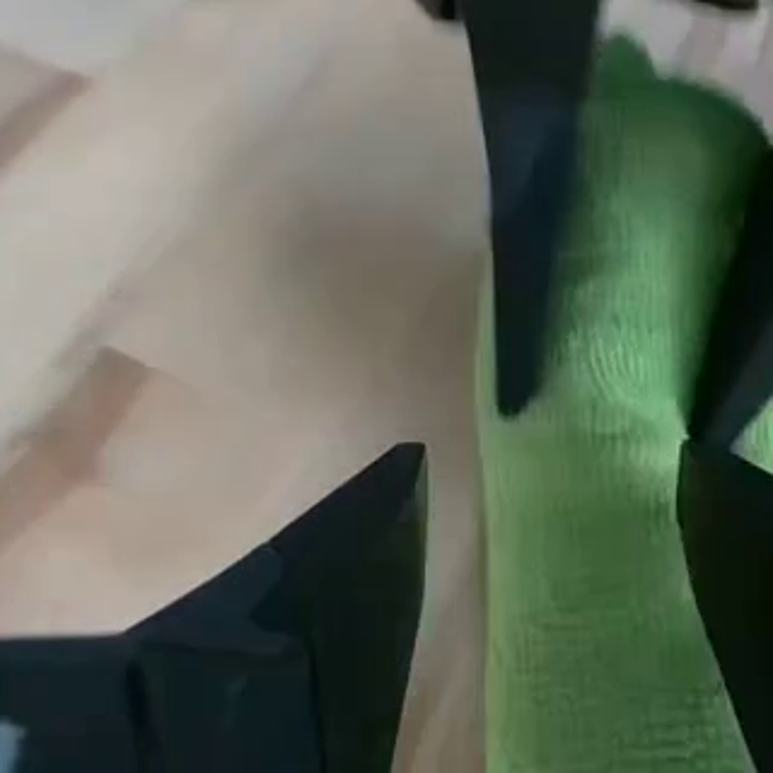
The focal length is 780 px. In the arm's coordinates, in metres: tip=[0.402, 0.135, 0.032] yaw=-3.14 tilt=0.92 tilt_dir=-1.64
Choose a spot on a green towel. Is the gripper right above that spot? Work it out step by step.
Green towel: at (626, 346)
Spot straight below the gripper: (527, 517)
Error right in the image ≈ 0.016 m
Error up in the image ≈ 0.027 m
Image right, in the arm's axes = (cos(yaw), sin(yaw)) = (cos(-3.14), sin(-3.14)) = (-1.000, -0.002)
Image up, in the arm's axes = (-sin(yaw), cos(yaw)) = (0.002, -1.000)
Move = error right × image right + error up × image up = 0.016 × (-1.000, -0.002) + 0.027 × (0.002, -1.000) = (-0.016, -0.027) m
Target = tip + move = (0.402, 0.135) + (-0.016, -0.027) = (0.386, 0.108) m
Length of the move = √((-0.016)² + (-0.027)²) = 0.031 m
Lined up (within 0.02 m)? 0.031 ≥ 0.02, so no
